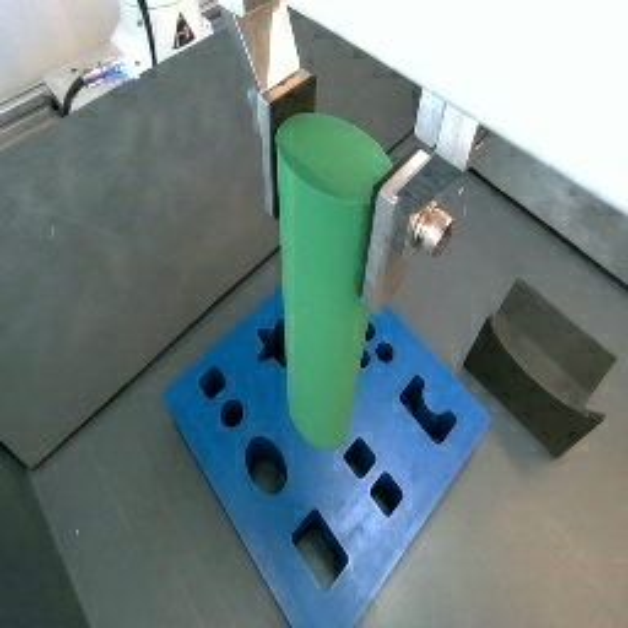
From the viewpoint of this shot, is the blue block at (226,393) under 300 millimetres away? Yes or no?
no
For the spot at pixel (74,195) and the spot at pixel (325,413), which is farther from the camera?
the spot at pixel (74,195)
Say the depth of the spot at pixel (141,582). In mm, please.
346 millimetres
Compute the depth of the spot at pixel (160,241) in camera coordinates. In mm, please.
433 millimetres
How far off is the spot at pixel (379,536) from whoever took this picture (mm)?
321 millimetres
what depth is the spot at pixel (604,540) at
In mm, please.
369 millimetres
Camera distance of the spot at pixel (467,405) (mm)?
374 millimetres
